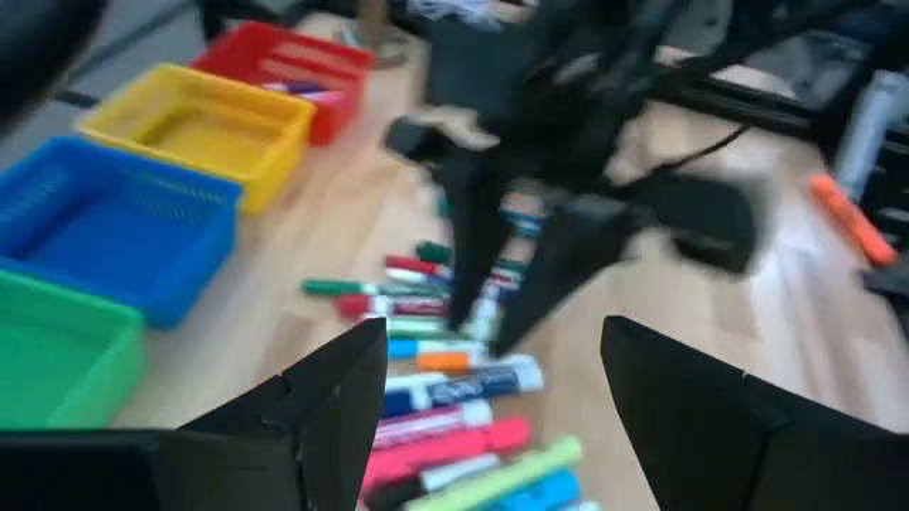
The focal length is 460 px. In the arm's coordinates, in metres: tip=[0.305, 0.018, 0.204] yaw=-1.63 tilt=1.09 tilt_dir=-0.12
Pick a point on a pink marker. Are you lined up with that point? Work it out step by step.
Pink marker: at (428, 425)
Where the gripper would land if lowered vertically: below the image
Error right in the image ≈ -0.009 m
Error up in the image ≈ 0.061 m
Image right, in the arm's axes = (cos(yaw), sin(yaw)) = (cos(-1.63), sin(-1.63)) = (-0.059, -0.998)
Image up, in the arm's axes = (-sin(yaw), cos(yaw)) = (0.998, -0.059)
Move = error right × image right + error up × image up = -0.009 × (-0.059, -0.998) + 0.061 × (0.998, -0.059) = (0.061, 0.005) m
Goal = tip + move = (0.305, 0.018) + (0.061, 0.005) = (0.366, 0.023) m
Length of the move = √(0.061² + 0.005²) = 0.061 m
Lined up (within 0.02 m)? 0.061 ≥ 0.02, so no
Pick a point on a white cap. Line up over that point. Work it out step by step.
White cap: at (441, 476)
Where the gripper would land if lowered vertically: below the image
Error right in the image ≈ 0.000 m
Error up in the image ≈ 0.032 m
Image right, in the arm's axes = (cos(yaw), sin(yaw)) = (cos(-1.63), sin(-1.63)) = (-0.059, -0.998)
Image up, in the arm's axes = (-sin(yaw), cos(yaw)) = (0.998, -0.059)
Move = error right × image right + error up × image up = 0.000 × (-0.059, -0.998) + 0.032 × (0.998, -0.059) = (0.032, -0.002) m
Goal = tip + move = (0.305, 0.018) + (0.032, -0.002) = (0.337, 0.016) m
Length of the move = √(0.032² + (-0.002)²) = 0.032 m
Lined up before moving (within 0.02 m)? 0.032 ≥ 0.02, so no
